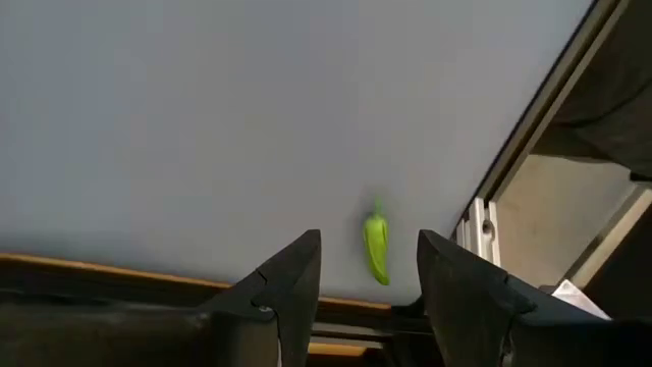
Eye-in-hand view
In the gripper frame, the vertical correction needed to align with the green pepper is 2.1 in down.
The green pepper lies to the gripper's right.
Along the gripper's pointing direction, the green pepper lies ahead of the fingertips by 3.4 in.
